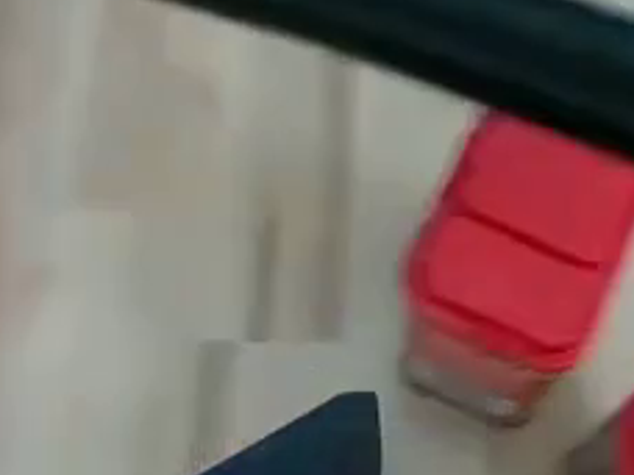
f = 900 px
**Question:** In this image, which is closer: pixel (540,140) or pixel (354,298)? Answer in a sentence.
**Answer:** Looking at pixel (540,140) and pixel (354,298), what sits nearer the lens is pixel (540,140).

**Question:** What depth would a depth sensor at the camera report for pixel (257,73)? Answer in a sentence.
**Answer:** The scene depth at pixel (257,73) is 32.2 centimetres.

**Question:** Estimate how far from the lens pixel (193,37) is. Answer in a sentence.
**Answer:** The camera is separated from pixel (193,37) by 32.9 centimetres.

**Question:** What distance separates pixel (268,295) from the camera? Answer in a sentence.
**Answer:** The estimated depth of pixel (268,295) from the camera is 29.1 centimetres.

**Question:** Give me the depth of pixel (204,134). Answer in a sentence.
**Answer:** The distance between the lens and pixel (204,134) is 31.4 centimetres.

